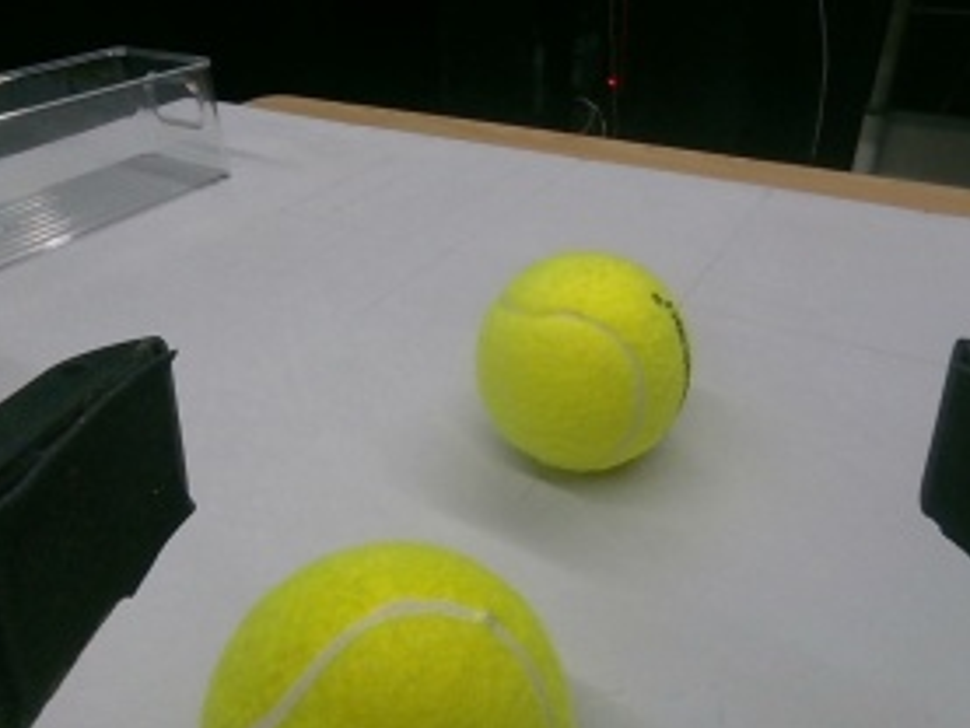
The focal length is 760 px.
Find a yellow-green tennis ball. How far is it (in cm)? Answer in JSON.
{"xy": [390, 666], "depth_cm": 11.3}
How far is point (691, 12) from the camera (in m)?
1.651
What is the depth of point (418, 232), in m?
0.404
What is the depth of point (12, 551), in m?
0.062
